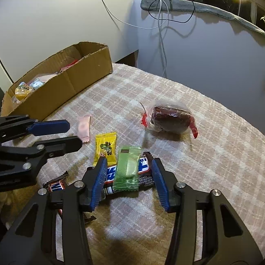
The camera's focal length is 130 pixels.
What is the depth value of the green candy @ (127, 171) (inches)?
4.7 inches
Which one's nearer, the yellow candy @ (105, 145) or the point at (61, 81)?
the yellow candy @ (105, 145)
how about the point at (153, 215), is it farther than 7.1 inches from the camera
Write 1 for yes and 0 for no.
0
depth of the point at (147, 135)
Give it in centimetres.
16.4 centimetres
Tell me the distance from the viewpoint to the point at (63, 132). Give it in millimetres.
153 millimetres
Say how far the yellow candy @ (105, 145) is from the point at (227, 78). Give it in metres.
0.598 metres
